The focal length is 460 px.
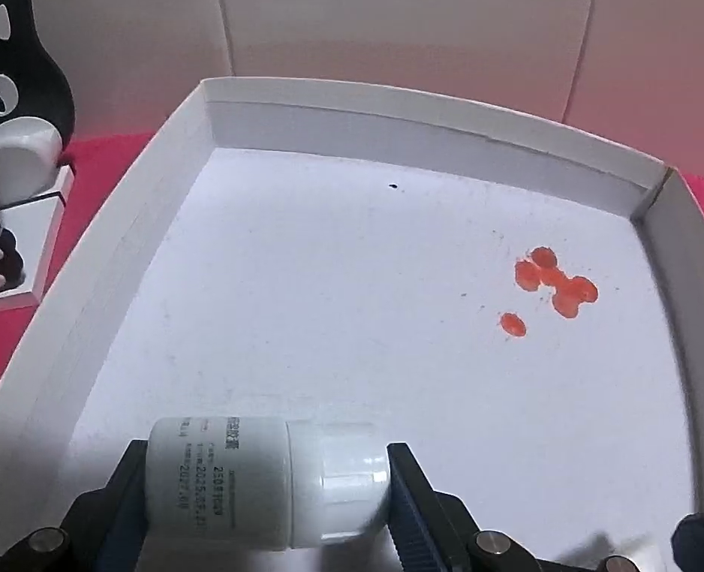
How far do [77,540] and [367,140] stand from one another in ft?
0.677

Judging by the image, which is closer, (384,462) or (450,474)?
(384,462)

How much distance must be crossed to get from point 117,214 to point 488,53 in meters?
0.203

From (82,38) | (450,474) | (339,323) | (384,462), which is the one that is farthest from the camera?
(82,38)

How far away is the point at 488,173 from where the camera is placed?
8.84 inches

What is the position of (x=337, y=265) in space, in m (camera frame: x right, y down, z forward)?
(-0.006, -0.008, 0.186)

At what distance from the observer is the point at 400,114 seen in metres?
0.212

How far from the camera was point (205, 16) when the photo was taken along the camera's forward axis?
7.80 inches

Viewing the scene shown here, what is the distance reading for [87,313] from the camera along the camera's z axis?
140mm

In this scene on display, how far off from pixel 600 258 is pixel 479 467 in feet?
0.410

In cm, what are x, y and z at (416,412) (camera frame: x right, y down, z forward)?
(2.2, 4.1, 14.9)

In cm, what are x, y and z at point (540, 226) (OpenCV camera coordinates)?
(9.2, -3.0, 21.1)

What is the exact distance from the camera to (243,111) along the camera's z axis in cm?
21.6

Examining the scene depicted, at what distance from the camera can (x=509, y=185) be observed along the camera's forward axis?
0.227 metres

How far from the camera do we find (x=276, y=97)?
8.31 inches

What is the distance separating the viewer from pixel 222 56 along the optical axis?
21.7 cm

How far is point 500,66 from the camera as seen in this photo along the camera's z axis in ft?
0.749

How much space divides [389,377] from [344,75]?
0.164m

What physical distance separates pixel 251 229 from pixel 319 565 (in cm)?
13.8

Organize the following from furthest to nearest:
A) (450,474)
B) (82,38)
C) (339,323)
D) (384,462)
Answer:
1. (82,38)
2. (339,323)
3. (450,474)
4. (384,462)

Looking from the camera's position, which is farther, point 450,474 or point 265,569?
point 450,474

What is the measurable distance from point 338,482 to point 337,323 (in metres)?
0.083
